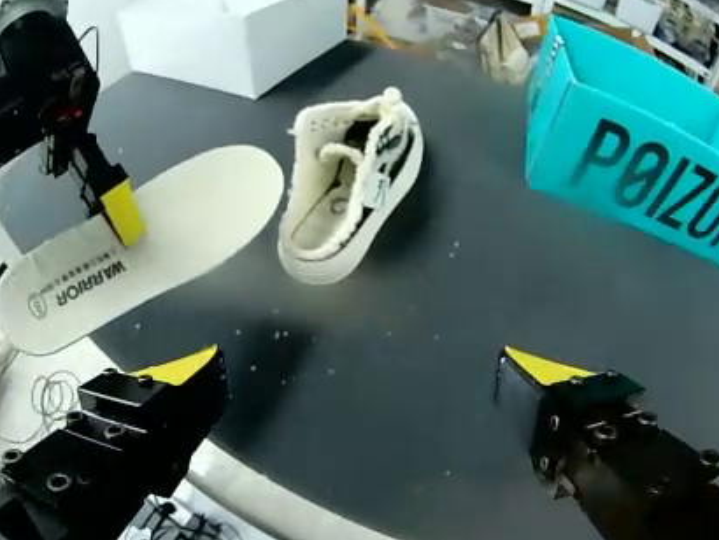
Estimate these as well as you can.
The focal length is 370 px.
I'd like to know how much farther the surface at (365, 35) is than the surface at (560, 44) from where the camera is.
1786 mm
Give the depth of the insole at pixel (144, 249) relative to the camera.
211 mm
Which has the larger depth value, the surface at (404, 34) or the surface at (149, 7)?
the surface at (404, 34)
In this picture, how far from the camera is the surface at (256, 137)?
461 mm
